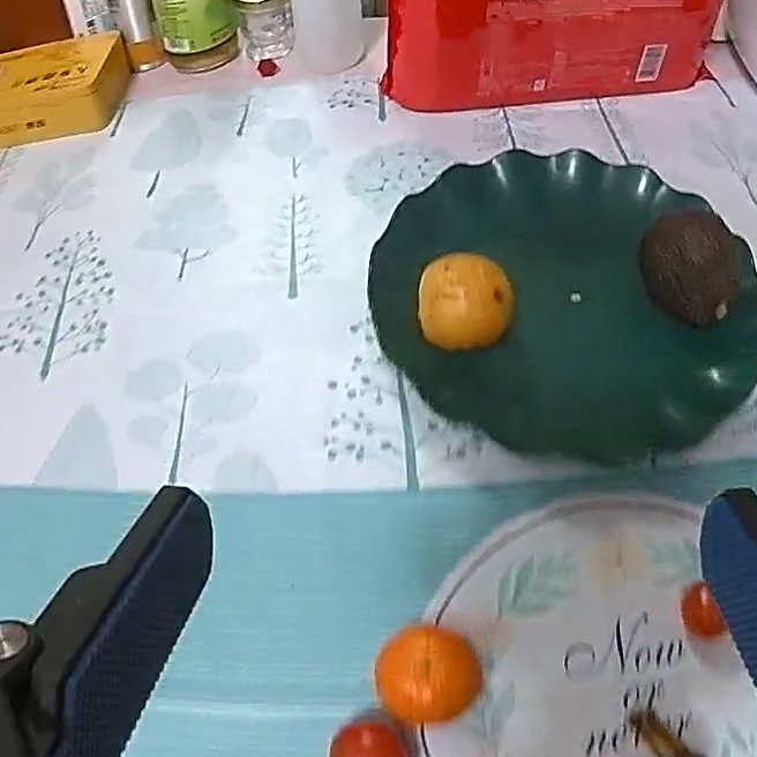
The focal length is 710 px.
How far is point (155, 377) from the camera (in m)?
0.393
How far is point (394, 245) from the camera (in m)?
0.434
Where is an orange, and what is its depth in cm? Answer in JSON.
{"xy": [464, 300], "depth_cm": 37.3}
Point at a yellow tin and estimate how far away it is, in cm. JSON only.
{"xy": [30, 94], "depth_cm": 52.0}
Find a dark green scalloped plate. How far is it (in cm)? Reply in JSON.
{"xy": [574, 394], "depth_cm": 38.7}
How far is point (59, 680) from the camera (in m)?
0.065
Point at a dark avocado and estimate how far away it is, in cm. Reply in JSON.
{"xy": [689, 265], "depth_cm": 38.9}
